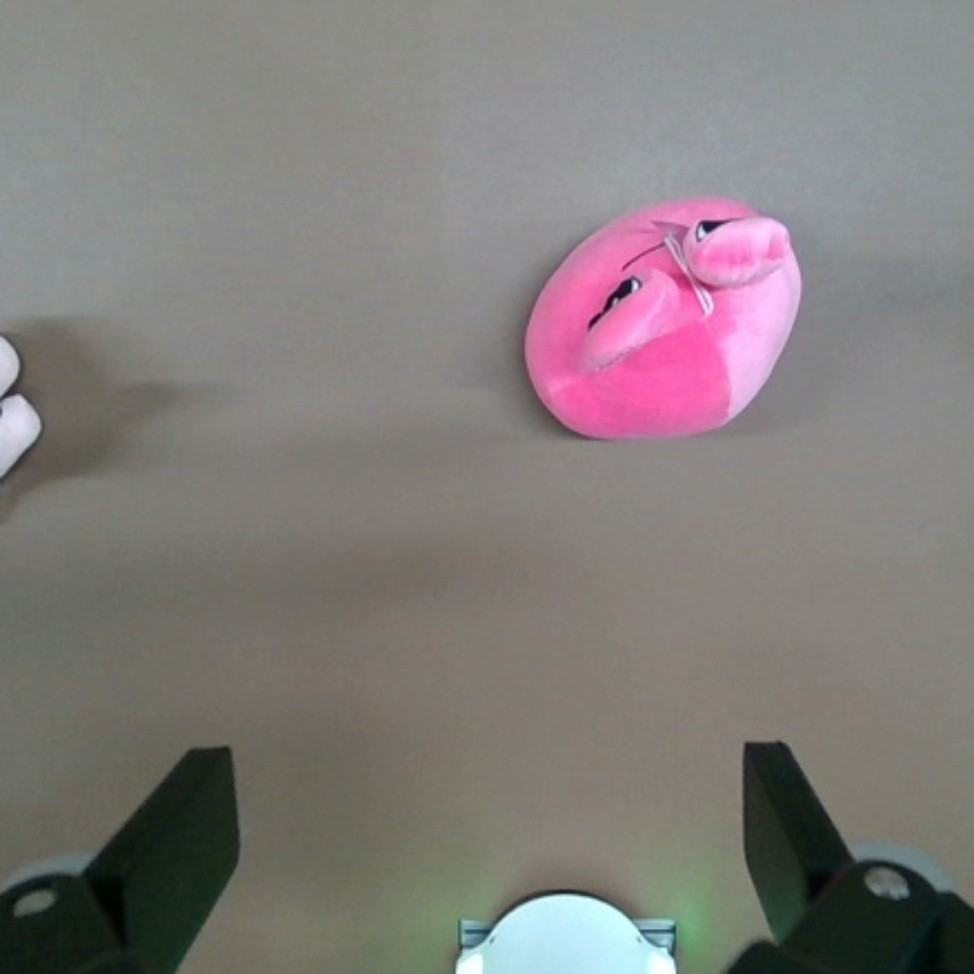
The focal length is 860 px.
side offset from the gripper to the pink toy (cm): 8.4 to the right
forward end effector travel left to the pink toy (cm): 36.0
